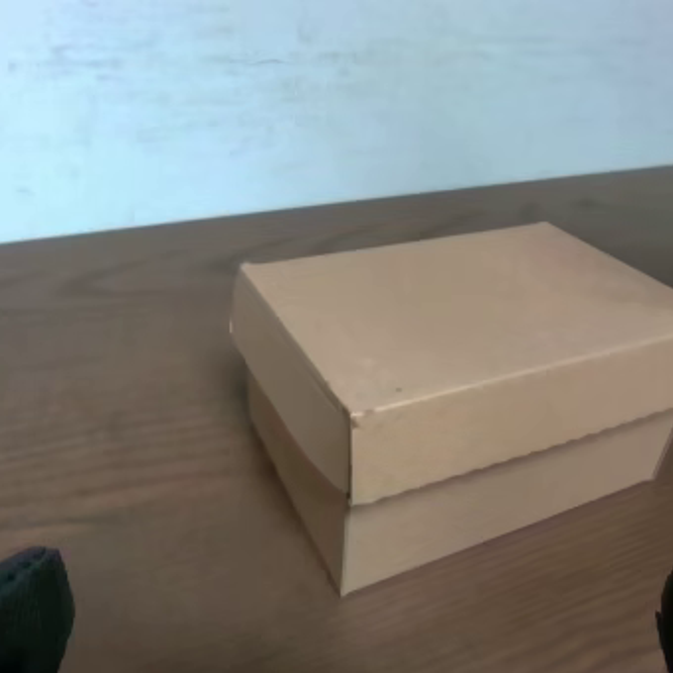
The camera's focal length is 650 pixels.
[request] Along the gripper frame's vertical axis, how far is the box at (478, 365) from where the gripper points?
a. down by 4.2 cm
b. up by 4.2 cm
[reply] a
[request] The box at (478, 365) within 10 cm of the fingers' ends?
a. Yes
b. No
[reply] b
